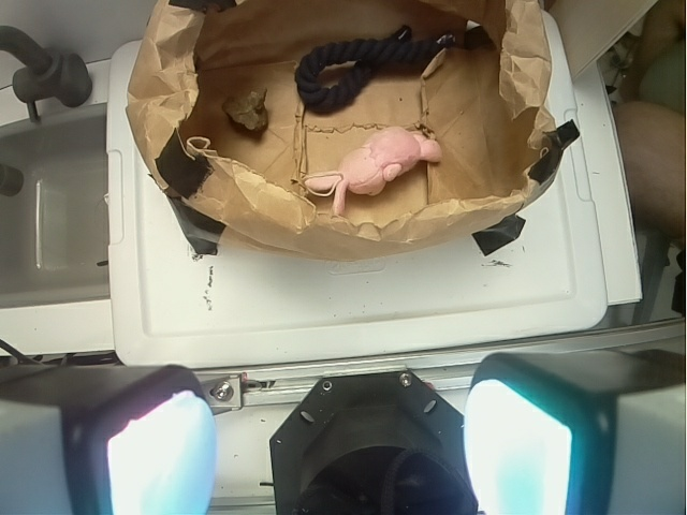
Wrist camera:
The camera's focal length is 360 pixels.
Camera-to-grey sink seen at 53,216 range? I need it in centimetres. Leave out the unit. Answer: 30.9
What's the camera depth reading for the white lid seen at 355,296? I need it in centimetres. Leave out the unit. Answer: 28.8
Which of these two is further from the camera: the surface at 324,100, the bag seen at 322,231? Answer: surface at 324,100
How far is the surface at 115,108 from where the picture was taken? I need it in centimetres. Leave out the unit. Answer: 30.9
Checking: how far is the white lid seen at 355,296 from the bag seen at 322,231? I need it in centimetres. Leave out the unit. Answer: 13.3
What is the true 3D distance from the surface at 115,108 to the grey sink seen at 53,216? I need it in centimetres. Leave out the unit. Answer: 11.4
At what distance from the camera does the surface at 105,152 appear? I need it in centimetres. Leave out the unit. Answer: 31.0
